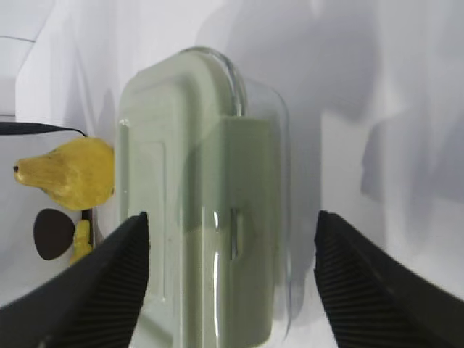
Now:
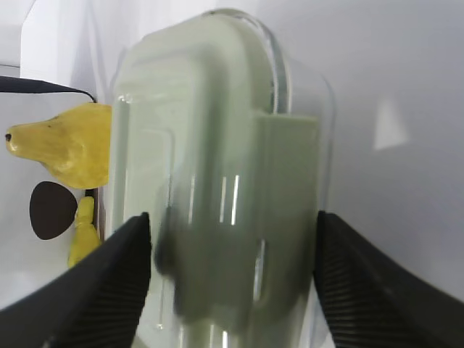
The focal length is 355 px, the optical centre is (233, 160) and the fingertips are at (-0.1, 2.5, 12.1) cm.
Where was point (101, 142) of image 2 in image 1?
[92, 167]
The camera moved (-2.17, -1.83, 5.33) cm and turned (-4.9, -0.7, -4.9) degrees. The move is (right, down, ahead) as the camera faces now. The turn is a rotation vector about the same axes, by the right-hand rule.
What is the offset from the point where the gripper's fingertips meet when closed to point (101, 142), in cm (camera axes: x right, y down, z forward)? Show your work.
Match in image 1: (92, 167)
Lens distortion: small
Without the rotation = (92, 167) rotated by (4.9, 0.7, 4.9) degrees = (98, 125)
Parallax in y = 125 − 142 = -17 px
Pixels from centre = 125 − 160 = -35 px
Depth = (focal length × move down − pixels from centre × move ahead) / parallax = (355 × (-1.83) − (-35) × 5.33) / (-17) = (-649.65 − (-186.55)) / (-17) = -463.1 / (-17) = 27.2 cm
Right of the camera = (x − centre x) × depth / focal length = (101 − 233) × 27.2 / 355 = -10.1 cm
Down from the camera = (y − centre y) × depth / focal length = (142 − 160) × 27.2 / 355 = -1.4 cm
From the fingertips = (right, down, depth) − fingertips = (-10.1, -1.4, 27.2) − (-0.1, 2.5, 12.1) = (-10.0, -3.9, 15.1) cm
Between the fingers? no
